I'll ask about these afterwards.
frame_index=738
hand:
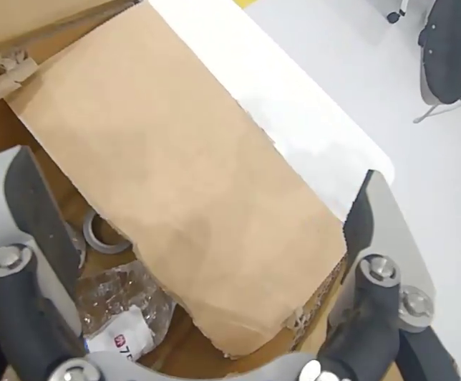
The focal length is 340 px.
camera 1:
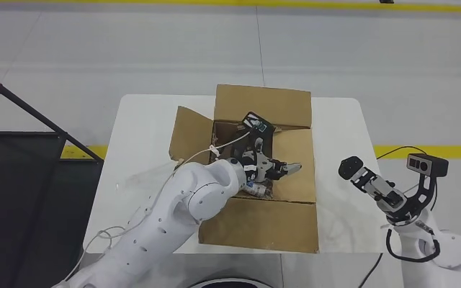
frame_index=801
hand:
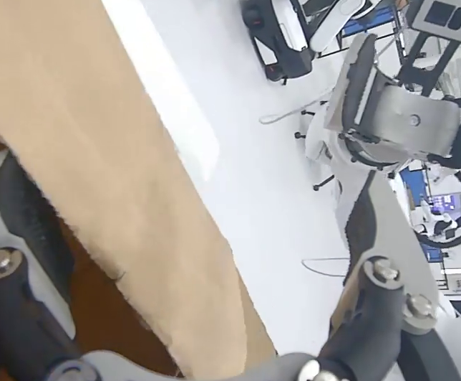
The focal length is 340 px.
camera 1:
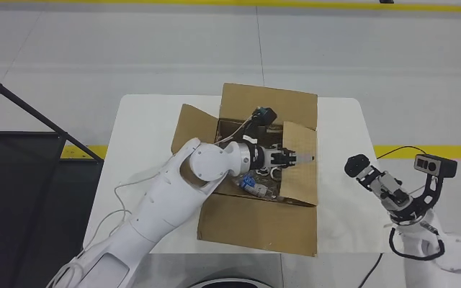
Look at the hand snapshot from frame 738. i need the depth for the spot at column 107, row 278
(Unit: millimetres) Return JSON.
{"estimate_mm": 288}
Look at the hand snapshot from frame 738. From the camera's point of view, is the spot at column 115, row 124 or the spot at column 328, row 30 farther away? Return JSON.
{"estimate": "spot at column 328, row 30"}
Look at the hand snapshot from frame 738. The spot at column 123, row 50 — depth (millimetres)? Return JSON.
{"estimate_mm": 222}
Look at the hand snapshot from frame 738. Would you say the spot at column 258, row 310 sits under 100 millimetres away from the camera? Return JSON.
{"estimate": false}
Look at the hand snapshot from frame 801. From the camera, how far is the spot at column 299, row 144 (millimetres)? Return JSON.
{"estimate_mm": 3104}
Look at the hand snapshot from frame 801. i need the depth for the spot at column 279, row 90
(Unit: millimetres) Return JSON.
{"estimate_mm": 2896}
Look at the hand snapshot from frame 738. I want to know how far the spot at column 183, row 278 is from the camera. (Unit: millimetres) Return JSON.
{"estimate_mm": 212}
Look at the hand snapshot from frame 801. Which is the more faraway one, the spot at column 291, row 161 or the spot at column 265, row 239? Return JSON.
{"estimate": "spot at column 291, row 161"}
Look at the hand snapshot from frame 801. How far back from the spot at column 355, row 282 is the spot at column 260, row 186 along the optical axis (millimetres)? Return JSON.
{"estimate_mm": 2274}
